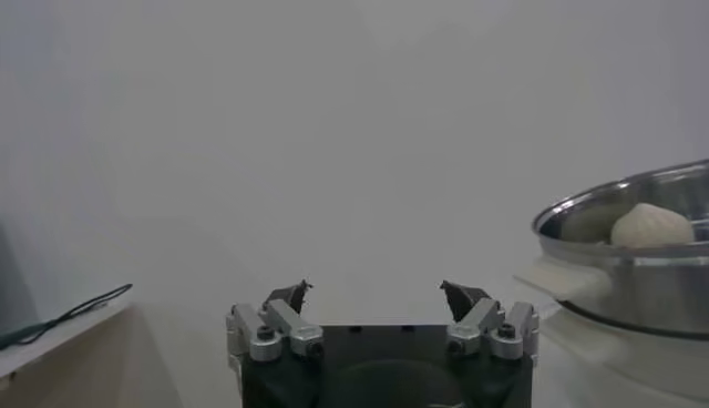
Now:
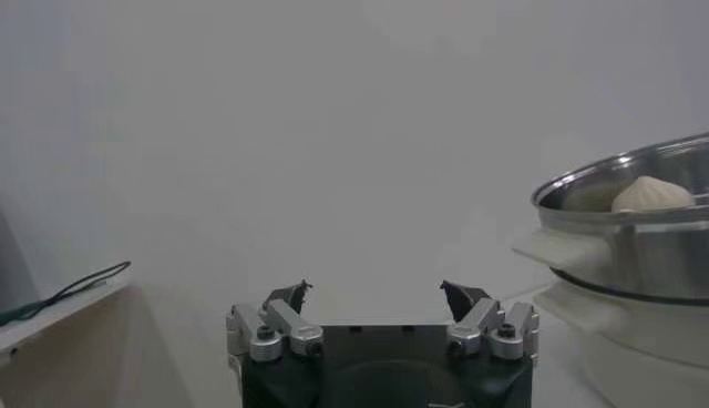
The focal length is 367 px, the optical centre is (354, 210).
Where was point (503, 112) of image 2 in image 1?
[502, 135]
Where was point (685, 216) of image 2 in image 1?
[683, 252]
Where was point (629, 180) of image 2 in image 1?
[628, 205]
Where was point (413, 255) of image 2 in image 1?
[414, 276]
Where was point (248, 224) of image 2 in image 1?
[250, 245]
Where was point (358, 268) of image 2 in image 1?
[359, 289]
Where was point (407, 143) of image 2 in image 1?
[407, 165]
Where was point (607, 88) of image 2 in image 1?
[603, 111]
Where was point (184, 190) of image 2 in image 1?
[187, 211]
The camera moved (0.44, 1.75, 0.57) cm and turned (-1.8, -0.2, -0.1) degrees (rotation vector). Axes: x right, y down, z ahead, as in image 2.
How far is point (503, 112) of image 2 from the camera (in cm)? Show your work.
Match in image 1: (502, 135)
Lens distortion: small
Without the rotation = (502, 135) rotated by (1.8, 0.2, 0.1) degrees = (505, 123)
Shift in y = 123 − 112 = 11 px
Pixels from centre = 123 − 210 = -87 px
Depth = (focal length × move down − pixels from centre × move ahead) ÷ shift = (367 × 1.75 − (-87) × 0.57) ÷ 11 = (642.25 − (-49.59)) ÷ 11 = 691.84 ÷ 11 = 62.9 cm
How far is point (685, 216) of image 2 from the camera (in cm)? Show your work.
Match in image 1: (683, 252)
Lens distortion: small
Without the rotation = (683, 252) rotated by (1.8, 0.2, 0.1) degrees = (684, 241)
Shift in y = 241 − 216 = 25 px
Pixels from centre = 241 − 210 = 31 px
Depth = (focal length × move down − pixels from centre × move ahead) ÷ shift = (367 × 1.75 − 31 × 0.57) ÷ 25 = (642.25 − 17.67) ÷ 25 = 624.58 ÷ 25 = 25.0 cm
